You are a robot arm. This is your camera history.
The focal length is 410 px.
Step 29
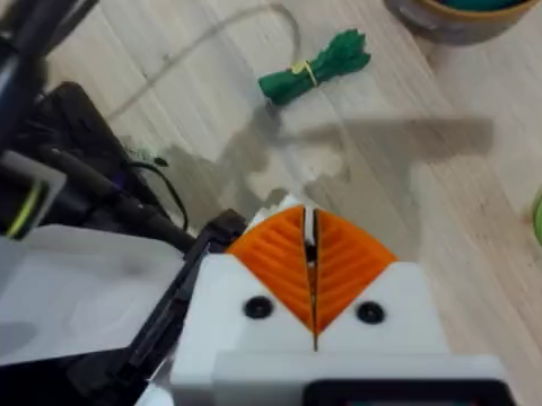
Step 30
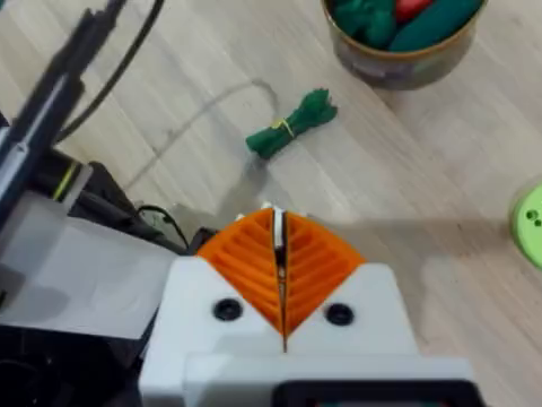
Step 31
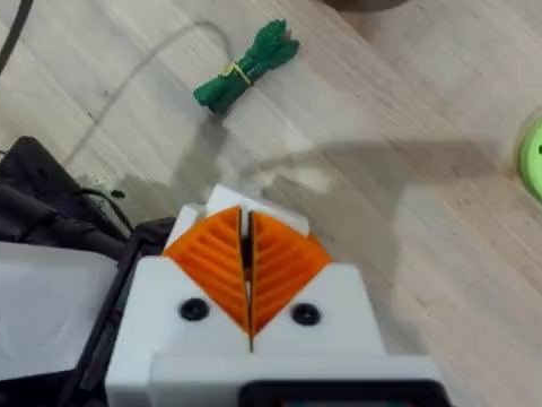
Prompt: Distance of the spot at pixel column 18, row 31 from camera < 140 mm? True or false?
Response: False.

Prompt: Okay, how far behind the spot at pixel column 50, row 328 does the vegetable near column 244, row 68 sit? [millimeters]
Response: 175 mm.

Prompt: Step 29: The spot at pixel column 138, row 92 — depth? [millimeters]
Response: 409 mm.

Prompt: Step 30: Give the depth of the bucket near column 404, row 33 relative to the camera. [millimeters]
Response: 349 mm.

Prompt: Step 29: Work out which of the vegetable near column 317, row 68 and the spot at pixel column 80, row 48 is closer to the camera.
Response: The vegetable near column 317, row 68.

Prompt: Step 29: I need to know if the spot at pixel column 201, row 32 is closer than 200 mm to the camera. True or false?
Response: False.

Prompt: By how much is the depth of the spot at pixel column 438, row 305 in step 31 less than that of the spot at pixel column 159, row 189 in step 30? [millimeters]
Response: 104 mm.

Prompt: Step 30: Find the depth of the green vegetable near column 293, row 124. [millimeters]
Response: 426 mm.

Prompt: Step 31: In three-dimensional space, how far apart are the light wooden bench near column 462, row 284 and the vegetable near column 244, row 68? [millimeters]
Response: 262 mm.

